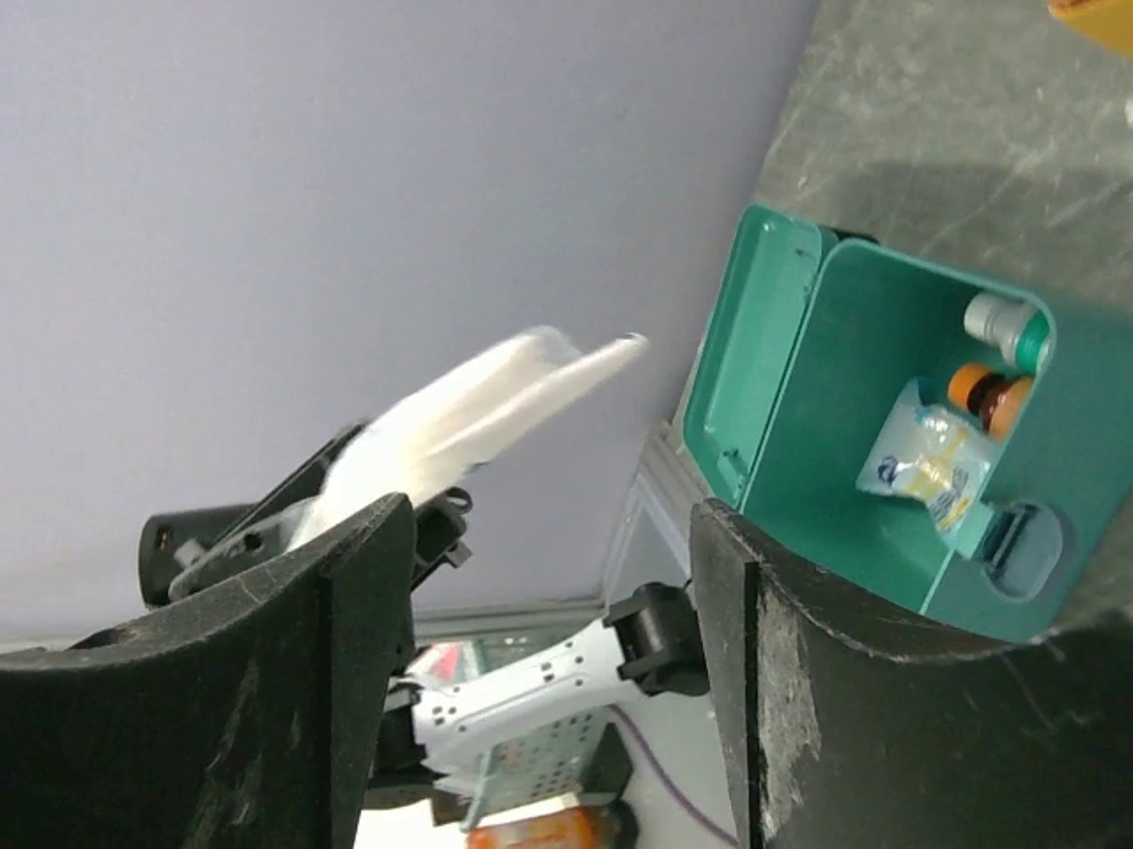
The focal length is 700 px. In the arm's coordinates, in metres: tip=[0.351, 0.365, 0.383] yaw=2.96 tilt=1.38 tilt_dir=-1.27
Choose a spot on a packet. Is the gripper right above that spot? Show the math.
Packet: pixel (487, 398)
Where the gripper would land: right of the picture
Offset right in the picture ≈ -0.048 m
Offset up in the picture ≈ 0.031 m
Picture right, in the arm's axes = (cos(yaw), sin(yaw)) = (cos(2.96), sin(2.96)) = (-0.984, 0.181)
Picture up, in the arm's axes = (-sin(yaw), cos(yaw)) = (-0.181, -0.984)
Move = offset right × picture right + offset up × picture up = -0.048 × (-0.984, 0.181) + 0.031 × (-0.181, -0.984) = (0.042, -0.039) m
Target = tip + move = (0.351, 0.365) + (0.042, -0.039) = (0.393, 0.326) m
Length of the move = √(0.042² + (-0.039)²) = 0.057 m
Lined up (within 0.02 m)? 0.057 ≥ 0.02, so no
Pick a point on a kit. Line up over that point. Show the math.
Kit: pixel (832, 354)
Where the gripper would land: right of the picture
Offset right in the picture ≈ -0.202 m
Offset up in the picture ≈ 0.112 m
Picture right, in the arm's axes = (cos(yaw), sin(yaw)) = (cos(2.96), sin(2.96)) = (-0.984, 0.181)
Picture up, in the arm's axes = (-sin(yaw), cos(yaw)) = (-0.181, -0.984)
Move = offset right × picture right + offset up × picture up = -0.202 × (-0.984, 0.181) + 0.112 × (-0.181, -0.984) = (0.178, -0.147) m
Target = tip + move = (0.351, 0.365) + (0.178, -0.147) = (0.529, 0.218) m
Length of the move = √(0.178² + (-0.147)²) = 0.231 m
Already lined up (within 0.02 m)? 0.231 ≥ 0.02, so no
